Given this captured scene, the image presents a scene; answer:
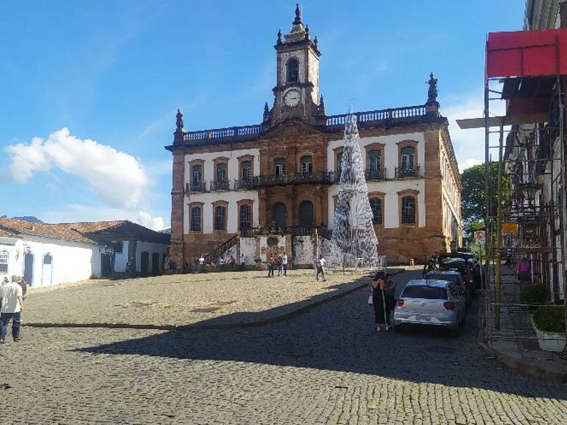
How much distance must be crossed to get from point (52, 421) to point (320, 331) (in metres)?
7.85

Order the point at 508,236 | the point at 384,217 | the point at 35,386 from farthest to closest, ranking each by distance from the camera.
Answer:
1. the point at 384,217
2. the point at 508,236
3. the point at 35,386

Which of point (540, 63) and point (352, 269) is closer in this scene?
point (540, 63)

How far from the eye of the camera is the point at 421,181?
4206 cm

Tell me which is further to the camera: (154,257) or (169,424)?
(154,257)

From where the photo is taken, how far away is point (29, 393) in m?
7.18

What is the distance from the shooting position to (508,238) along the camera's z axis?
117ft

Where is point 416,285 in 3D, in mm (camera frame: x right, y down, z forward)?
(3354, 1842, 13799)

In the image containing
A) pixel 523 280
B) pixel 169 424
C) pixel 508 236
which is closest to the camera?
pixel 169 424

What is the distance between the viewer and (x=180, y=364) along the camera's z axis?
918 centimetres

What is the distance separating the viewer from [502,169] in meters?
12.2

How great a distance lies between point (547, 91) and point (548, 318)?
18.9 feet

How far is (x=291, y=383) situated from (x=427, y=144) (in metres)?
36.5

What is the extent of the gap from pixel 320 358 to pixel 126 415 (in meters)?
4.51

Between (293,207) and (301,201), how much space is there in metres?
0.79

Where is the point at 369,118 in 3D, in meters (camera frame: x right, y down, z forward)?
(6.91, -7.52, 44.27)

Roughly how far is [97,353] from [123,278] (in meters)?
32.0

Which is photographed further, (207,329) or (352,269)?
(352,269)

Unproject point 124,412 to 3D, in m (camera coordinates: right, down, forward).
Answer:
(-1.86, 2.33, 6.31)

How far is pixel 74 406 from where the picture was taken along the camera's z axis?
21.4ft

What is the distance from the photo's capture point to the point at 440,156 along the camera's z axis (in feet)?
139

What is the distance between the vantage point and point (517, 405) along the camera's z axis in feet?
23.0

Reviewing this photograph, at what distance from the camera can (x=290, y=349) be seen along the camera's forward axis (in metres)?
10.8
